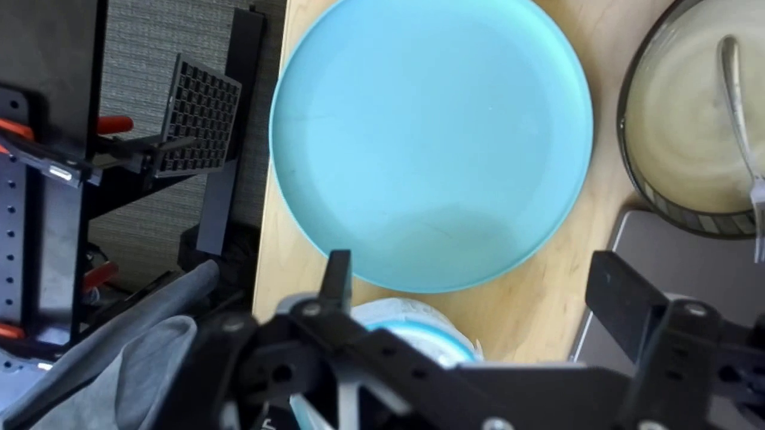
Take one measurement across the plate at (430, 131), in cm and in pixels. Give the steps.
True size: about 27.0 cm
Opposite edges: (269, 146), (591, 146)
Size in pixels = 591 - 269 = 322 px
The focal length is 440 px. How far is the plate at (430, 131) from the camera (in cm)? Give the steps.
Depth = focal length * true size / size in pixels = 440 * 27.0 / 322 = 36.9 cm
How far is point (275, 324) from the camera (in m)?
0.115
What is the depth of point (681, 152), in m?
0.364
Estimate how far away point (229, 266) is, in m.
1.125
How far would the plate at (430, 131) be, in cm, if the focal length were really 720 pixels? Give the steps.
Depth = focal length * true size / size in pixels = 720 * 27.0 / 322 = 60.4 cm
